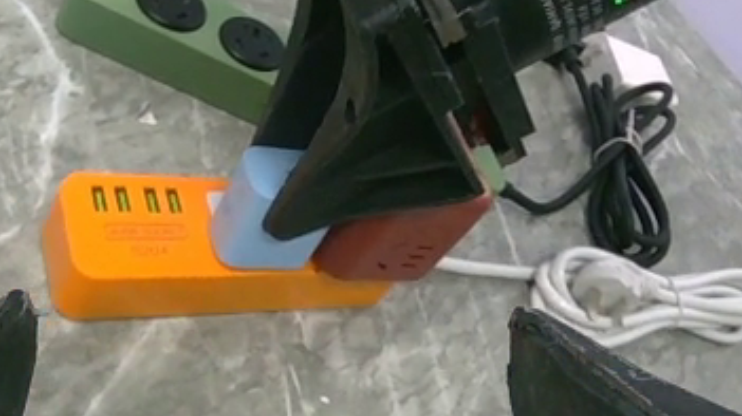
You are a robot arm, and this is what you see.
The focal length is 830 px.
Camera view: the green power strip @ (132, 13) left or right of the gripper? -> left
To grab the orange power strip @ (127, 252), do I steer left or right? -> left
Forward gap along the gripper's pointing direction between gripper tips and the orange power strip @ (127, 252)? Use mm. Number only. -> 109
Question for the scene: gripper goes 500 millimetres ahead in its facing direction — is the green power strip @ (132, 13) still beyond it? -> no
